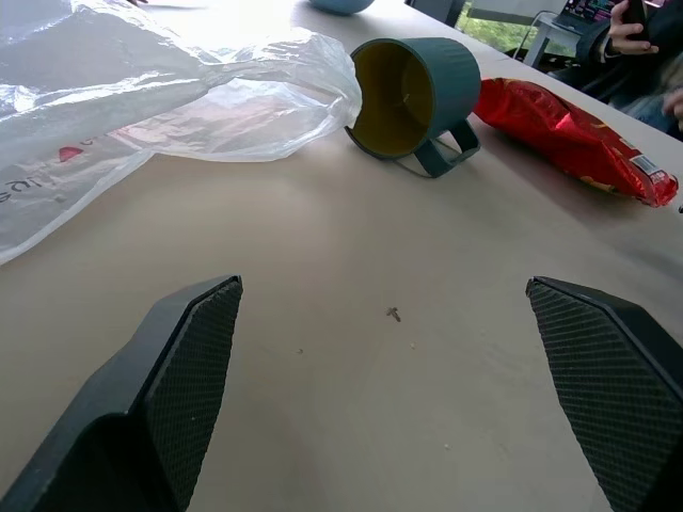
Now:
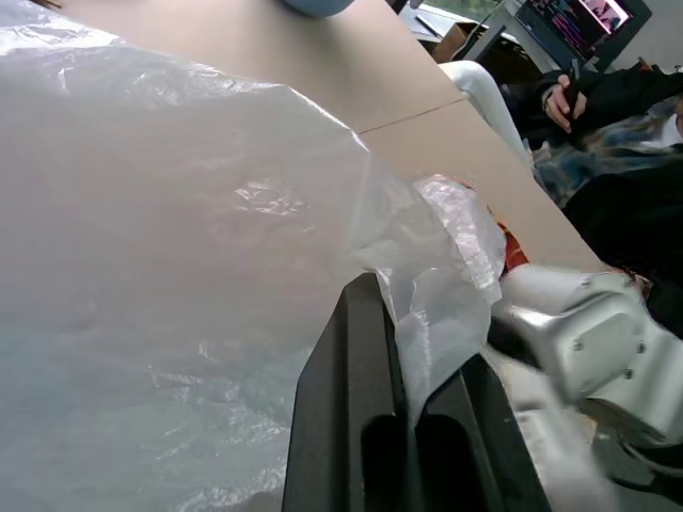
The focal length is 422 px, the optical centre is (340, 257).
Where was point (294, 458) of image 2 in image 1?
on the gripper
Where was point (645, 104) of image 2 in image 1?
out of view
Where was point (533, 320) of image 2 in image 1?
out of view
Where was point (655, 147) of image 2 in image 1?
out of view
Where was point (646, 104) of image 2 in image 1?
out of view
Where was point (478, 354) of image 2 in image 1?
on the gripper
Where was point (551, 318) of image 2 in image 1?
out of view
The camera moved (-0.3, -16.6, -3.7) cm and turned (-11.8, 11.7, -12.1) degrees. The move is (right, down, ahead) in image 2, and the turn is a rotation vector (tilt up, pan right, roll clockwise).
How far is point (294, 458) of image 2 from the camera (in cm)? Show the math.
In image 1: it moves with the camera, so can't triangulate
Estimated depth ≈ 5.8 cm
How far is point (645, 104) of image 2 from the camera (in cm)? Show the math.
In image 1: out of view, so can't triangulate
Estimated depth ≈ 97.7 cm
